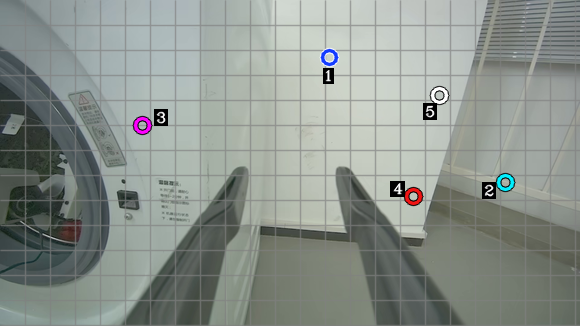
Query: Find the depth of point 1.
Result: 770 mm.
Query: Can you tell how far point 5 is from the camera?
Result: Roughly 784 mm from the viewpoint.
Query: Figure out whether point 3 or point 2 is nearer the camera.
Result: The nearer one is point 3.
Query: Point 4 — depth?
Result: It's about 906 mm away.
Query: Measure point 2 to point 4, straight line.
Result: Approximately 751 mm.
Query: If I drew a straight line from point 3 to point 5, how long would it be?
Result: Roughly 912 mm.
